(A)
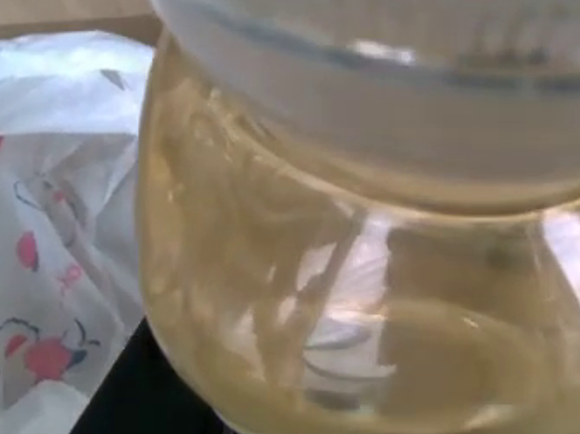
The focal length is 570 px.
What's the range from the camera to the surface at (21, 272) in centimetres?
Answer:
45.2 centimeters
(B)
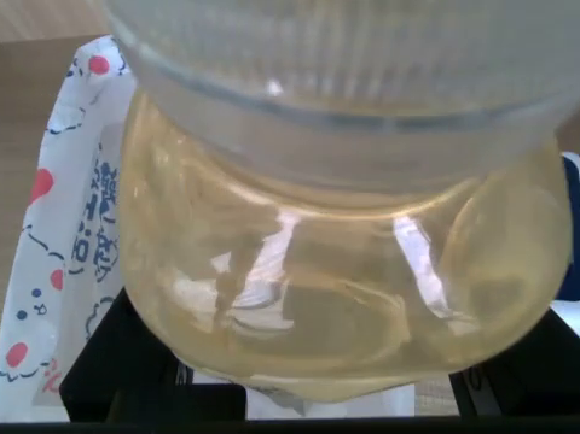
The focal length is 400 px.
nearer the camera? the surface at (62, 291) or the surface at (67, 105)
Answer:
the surface at (62, 291)
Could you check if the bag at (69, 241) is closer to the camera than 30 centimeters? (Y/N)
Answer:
Y
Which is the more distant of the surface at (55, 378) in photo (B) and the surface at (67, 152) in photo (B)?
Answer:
the surface at (67, 152) in photo (B)
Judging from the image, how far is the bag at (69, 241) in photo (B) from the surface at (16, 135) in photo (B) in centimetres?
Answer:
33.9 centimeters
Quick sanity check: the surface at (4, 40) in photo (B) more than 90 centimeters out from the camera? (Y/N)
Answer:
N
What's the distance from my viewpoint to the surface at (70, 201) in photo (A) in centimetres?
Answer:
48.7 centimeters
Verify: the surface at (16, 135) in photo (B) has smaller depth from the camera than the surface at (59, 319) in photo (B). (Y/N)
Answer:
N
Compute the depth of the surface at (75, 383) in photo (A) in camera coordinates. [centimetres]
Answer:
40.2 centimeters
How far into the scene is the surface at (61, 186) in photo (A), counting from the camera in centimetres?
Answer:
49.2 centimeters
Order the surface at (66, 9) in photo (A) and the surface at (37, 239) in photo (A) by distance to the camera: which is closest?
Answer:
the surface at (37, 239) in photo (A)
